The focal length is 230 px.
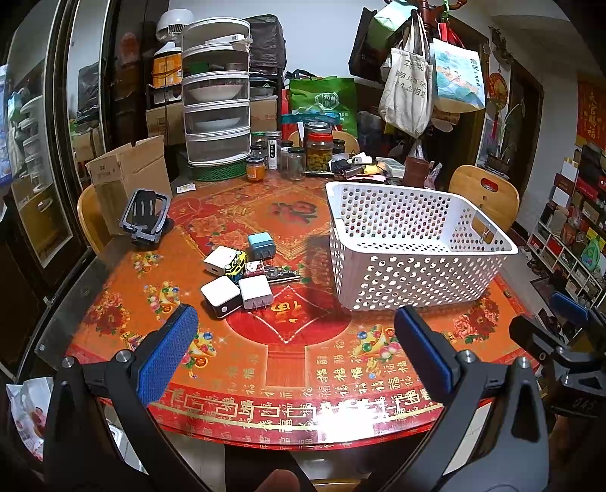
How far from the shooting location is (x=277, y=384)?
0.232m

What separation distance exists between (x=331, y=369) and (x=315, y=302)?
0.113 m

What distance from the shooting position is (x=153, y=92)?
958 millimetres

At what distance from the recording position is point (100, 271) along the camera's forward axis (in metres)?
0.361

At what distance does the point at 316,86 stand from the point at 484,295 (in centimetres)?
126.9

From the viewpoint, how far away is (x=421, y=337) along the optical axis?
77 mm

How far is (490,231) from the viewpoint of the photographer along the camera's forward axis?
31.8 centimetres

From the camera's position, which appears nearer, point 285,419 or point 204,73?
point 285,419

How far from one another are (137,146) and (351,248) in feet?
1.722

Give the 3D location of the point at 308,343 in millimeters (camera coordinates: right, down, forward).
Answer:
(16, 139, 283)

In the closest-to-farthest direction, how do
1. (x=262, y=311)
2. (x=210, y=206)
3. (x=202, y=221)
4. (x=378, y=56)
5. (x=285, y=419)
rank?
(x=285, y=419), (x=262, y=311), (x=202, y=221), (x=210, y=206), (x=378, y=56)

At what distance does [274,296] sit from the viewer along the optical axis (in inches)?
13.87

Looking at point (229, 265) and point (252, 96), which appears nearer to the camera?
point (229, 265)

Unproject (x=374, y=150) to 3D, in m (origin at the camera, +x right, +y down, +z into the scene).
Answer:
(0.486, -0.544, 1.309)

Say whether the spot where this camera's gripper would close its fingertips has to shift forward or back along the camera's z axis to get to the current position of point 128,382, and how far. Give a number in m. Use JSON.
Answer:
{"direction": "back", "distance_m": 0.082}

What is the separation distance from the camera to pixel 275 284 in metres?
0.375

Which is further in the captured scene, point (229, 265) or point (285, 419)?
point (229, 265)

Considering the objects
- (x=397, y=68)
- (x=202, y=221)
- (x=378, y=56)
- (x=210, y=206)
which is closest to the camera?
(x=202, y=221)

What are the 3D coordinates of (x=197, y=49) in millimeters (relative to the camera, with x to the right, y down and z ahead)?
(-318, -605, 508)

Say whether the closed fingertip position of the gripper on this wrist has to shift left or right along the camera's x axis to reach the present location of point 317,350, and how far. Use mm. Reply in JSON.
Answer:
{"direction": "right", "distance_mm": 28}

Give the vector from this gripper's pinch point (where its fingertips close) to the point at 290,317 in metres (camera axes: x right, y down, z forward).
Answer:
(-0.008, 0.079, 0.189)

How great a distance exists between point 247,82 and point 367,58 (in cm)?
66.0

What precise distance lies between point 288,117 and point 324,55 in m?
0.638

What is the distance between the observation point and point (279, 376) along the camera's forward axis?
24.2 centimetres

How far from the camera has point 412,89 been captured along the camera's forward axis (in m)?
0.779

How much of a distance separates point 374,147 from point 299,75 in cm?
69.4

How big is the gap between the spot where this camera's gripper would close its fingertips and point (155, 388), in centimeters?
9.0
